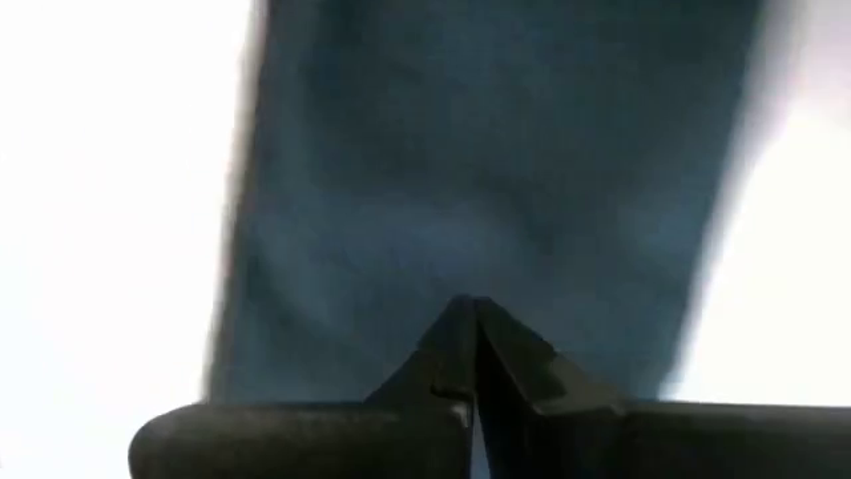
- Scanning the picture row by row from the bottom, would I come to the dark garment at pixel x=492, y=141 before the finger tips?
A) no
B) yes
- A
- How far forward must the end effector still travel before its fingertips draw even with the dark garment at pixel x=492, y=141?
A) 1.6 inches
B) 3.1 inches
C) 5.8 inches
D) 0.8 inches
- B
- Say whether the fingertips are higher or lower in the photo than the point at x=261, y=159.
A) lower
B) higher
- A
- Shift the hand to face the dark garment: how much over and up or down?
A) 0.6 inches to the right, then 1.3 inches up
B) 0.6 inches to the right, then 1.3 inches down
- A
